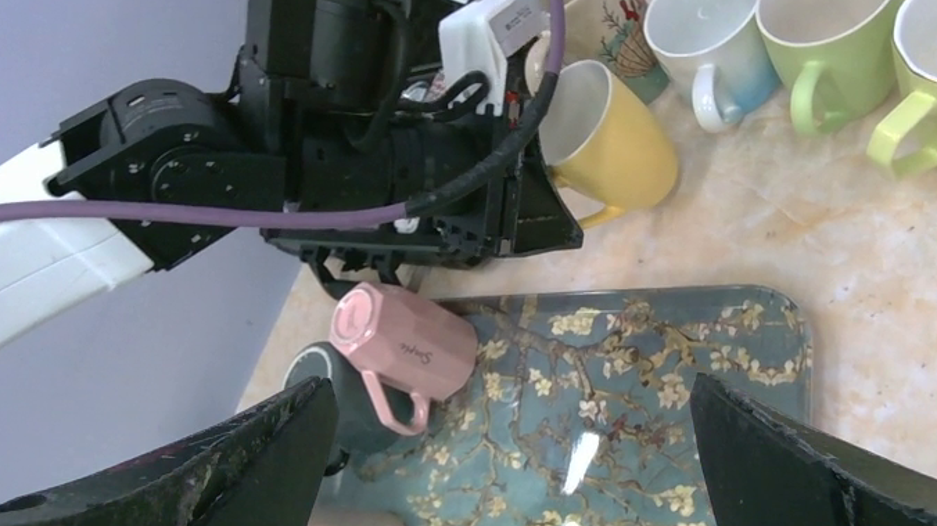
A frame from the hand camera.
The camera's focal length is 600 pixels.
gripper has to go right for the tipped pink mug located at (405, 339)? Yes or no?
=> no
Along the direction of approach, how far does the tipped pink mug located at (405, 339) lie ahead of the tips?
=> 20.7 centimetres
